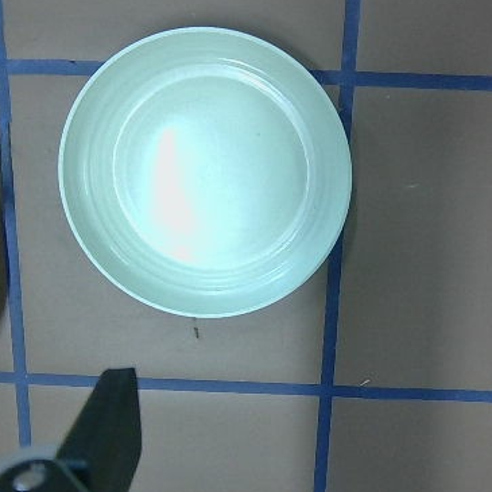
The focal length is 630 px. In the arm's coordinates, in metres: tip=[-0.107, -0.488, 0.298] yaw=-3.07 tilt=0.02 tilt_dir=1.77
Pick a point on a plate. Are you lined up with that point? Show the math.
Plate: pixel (206, 163)
Where the gripper would land: (306, 188)
Gap right in the picture ~ -0.070 m
Gap up in the picture ~ 0.019 m
Picture right, in the arm's axes = (cos(yaw), sin(yaw)) = (cos(-3.07), sin(-3.07)) = (-0.997, -0.072)
Picture up, in the arm's axes = (-sin(yaw), cos(yaw)) = (0.072, -0.997)
Move = gap right * picture right + gap up * picture up = -0.070 * (-0.997, -0.072) + 0.019 * (0.072, -0.997) = (0.071, -0.014) m
New position = tip + move = (-0.107, -0.488) + (0.071, -0.014) = (-0.036, -0.502) m
Distance to move = sqrt(0.071**2 + (-0.014)**2) = 0.072 m
Lined up (within 0.02 m)? 0.072 >= 0.02, so no
